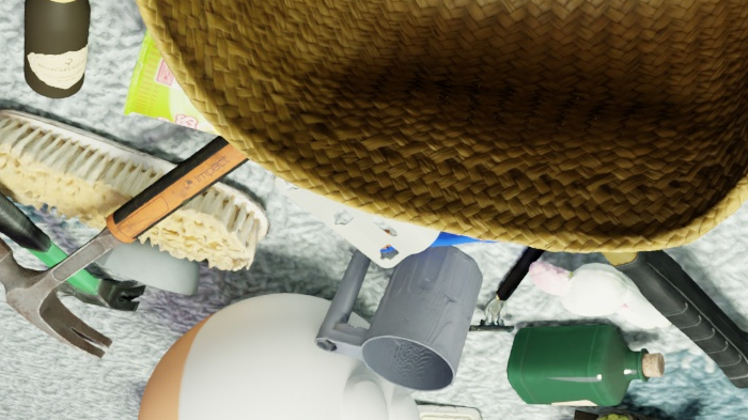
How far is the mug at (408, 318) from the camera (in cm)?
84.6
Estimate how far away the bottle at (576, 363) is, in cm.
86.9
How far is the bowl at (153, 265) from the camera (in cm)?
93.4
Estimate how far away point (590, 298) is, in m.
0.771
